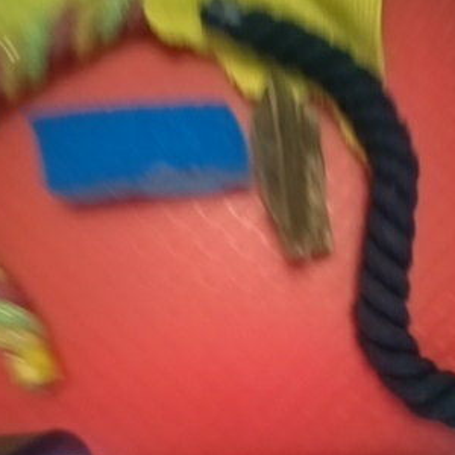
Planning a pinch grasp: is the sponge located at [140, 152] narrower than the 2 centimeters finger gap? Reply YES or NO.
NO
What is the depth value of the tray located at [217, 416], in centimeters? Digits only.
17.0
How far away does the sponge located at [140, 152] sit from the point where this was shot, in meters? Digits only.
0.162
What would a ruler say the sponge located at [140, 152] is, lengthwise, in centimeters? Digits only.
6.8
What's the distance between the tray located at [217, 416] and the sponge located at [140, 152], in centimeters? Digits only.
9.2
